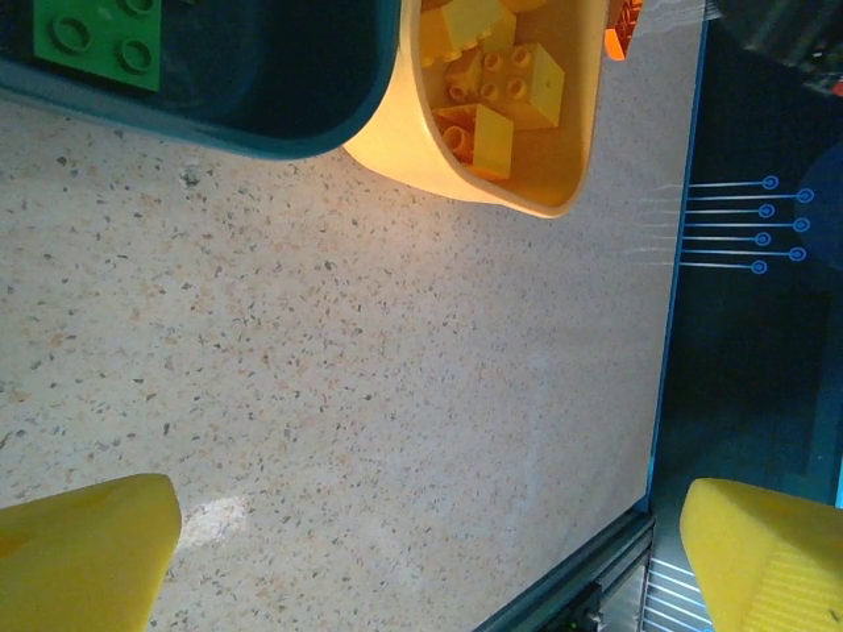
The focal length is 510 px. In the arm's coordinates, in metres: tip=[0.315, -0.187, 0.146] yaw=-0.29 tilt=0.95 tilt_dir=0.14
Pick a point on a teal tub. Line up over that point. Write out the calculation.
Teal tub: pixel (262, 91)
Spot straight below the gripper: (127, 382)
Offset right in the picture ≈ 0.049 m
Offset up in the picture ≈ 0.105 m
Picture right, in the arm's axes = (cos(yaw), sin(yaw)) = (cos(-0.29), sin(-0.29)) = (0.958, -0.286)
Picture up, in the arm's axes = (-sin(yaw), cos(yaw)) = (0.286, 0.958)
Move = offset right * picture right + offset up * picture up = 0.049 * (0.958, -0.286) + 0.105 * (0.286, 0.958) = (0.077, 0.087) m
Goal = tip + move = (0.315, -0.187) + (0.077, 0.087) = (0.392, -0.100) m
Distance to move = sqrt(0.077^2 + 0.087^2) = 0.116 m
Already lined up (within 0.02 m)? 0.116 >= 0.02, so no
